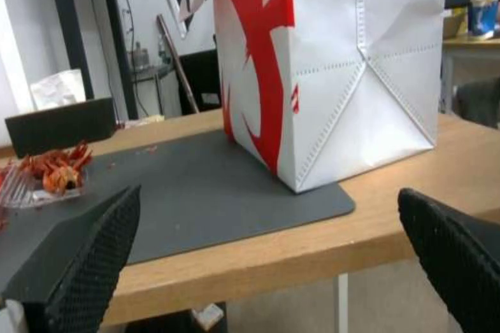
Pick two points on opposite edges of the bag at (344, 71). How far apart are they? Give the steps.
Physical span ~ 29.5 cm
Edges: (220, 71), (439, 71)
Apparent span = 439 - 220 = 219 px
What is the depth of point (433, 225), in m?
0.100
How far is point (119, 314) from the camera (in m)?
0.237
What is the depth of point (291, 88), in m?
0.302
